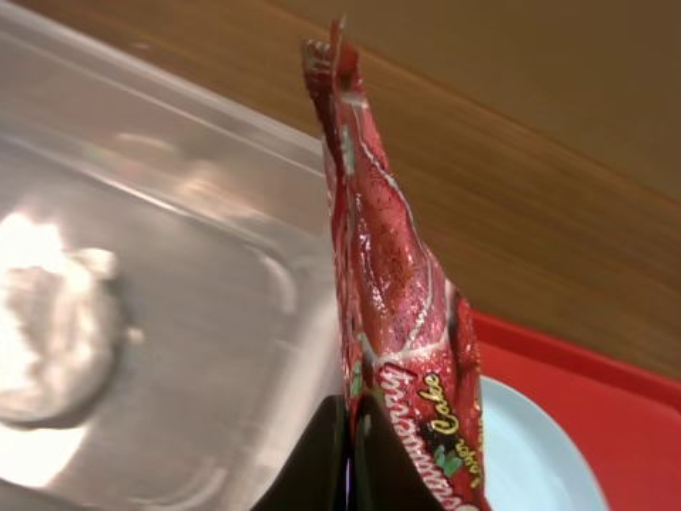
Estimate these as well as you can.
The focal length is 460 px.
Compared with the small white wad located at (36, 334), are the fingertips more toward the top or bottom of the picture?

bottom

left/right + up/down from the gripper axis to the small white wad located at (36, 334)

0.164 m to the left, 0.067 m down

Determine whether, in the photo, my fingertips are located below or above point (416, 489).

above

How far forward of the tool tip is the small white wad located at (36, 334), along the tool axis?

0.122 m

